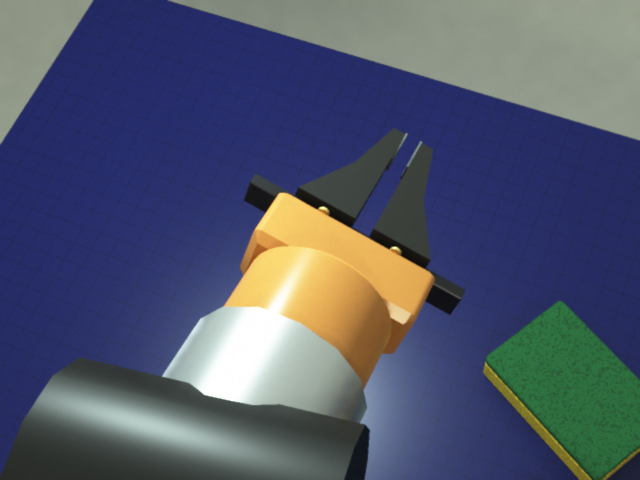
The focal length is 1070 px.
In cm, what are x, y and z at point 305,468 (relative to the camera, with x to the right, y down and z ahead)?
(-0.4, 7.0, 32.6)

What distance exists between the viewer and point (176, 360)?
386mm

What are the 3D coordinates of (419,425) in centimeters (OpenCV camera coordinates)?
(6.2, 11.5, 66.5)

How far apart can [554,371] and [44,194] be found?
0.37 m

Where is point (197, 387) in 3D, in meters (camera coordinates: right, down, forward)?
(-0.041, 0.050, 0.361)

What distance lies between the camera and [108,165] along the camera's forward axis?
76.9 centimetres

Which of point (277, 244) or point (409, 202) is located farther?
point (409, 202)

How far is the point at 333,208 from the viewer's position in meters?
0.45

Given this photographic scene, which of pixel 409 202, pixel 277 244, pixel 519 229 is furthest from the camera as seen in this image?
pixel 519 229

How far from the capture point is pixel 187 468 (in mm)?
324

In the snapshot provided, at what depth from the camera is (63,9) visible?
5.695ft

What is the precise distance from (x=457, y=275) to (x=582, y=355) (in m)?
0.10

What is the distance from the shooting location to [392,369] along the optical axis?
2.241ft

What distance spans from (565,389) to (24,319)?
1.163 feet

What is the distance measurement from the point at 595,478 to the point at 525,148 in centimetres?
24.5

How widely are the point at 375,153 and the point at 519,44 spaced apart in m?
1.23

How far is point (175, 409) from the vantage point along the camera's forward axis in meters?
0.34

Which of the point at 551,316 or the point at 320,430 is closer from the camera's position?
the point at 320,430

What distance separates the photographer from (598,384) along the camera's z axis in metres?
0.64

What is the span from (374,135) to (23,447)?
47.7 centimetres

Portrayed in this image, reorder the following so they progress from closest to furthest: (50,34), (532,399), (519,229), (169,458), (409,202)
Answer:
(169,458), (409,202), (532,399), (519,229), (50,34)

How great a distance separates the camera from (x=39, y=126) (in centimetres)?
78.8

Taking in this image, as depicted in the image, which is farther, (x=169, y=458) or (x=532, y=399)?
(x=532, y=399)
